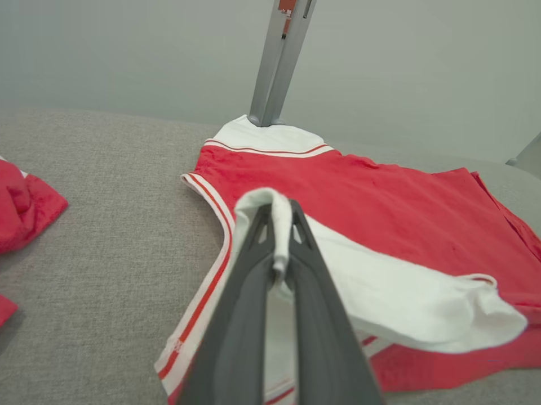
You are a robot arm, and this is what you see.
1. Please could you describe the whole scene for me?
A red and white piece of cloth, possibly a garment, lies spread on a grey surface while the dark gripper in the foreground pinches a white part of it. More red fabric shows at the left edge. Behind them are a plain pale wall and a grey metallic-looking bar that comes down to the far end of the cloth.
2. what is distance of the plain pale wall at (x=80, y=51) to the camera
Approx. 49.2 centimeters
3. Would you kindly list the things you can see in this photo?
I can see red and white fabric, more red fabric at the left edge, dark gripper fingers, a grey metallic-looking bar, a grey surface and a pale wall.
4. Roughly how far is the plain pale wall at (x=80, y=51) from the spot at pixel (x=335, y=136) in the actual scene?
Approx. 60.0 centimeters
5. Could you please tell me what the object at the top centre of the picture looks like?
It is a grey, metallic-looking bar with a red patch near its top, reaching down to the white end of the cloth.
